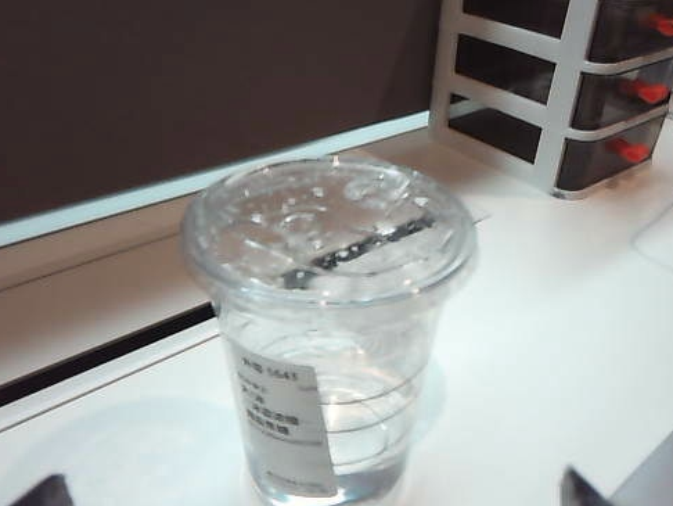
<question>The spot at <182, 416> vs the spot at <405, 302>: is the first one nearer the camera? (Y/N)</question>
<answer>N</answer>
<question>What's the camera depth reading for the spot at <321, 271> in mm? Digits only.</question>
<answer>182</answer>
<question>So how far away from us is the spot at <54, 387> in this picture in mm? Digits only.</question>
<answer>305</answer>
